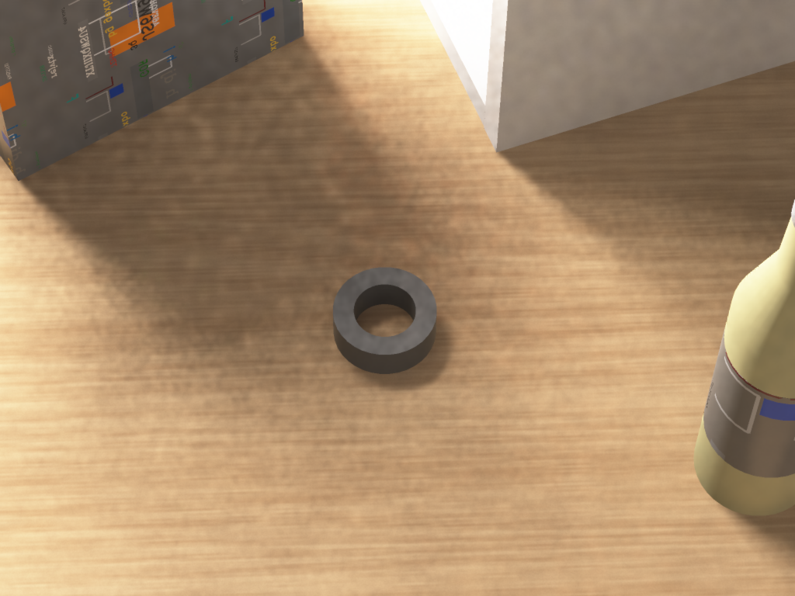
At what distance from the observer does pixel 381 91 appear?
4.008 feet

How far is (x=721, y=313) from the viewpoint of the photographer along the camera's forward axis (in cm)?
114.3

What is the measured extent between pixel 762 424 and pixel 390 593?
0.197 m

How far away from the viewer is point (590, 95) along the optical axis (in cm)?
118.8

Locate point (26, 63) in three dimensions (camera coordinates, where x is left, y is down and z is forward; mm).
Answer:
(190, -120, 1116)

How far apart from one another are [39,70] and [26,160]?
0.067 meters

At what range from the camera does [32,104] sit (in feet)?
3.752

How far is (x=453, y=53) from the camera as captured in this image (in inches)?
48.20

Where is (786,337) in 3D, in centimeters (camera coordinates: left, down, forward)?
(-17.0, 1.7, 95.3)

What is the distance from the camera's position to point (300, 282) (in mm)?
1152

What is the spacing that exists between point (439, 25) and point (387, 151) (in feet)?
0.286

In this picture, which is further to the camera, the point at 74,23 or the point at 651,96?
the point at 651,96

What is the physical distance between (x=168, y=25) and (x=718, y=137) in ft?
1.009

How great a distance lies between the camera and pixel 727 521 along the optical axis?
42.40 inches

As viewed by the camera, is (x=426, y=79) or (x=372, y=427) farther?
(x=426, y=79)

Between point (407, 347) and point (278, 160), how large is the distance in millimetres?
150

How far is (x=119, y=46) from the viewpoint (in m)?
1.151

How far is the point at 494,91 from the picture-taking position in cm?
116.5

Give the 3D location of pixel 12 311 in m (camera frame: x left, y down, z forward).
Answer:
(0.201, 0.007, 1.140)

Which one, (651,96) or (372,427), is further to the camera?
(651,96)

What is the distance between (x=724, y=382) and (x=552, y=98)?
23.3 centimetres
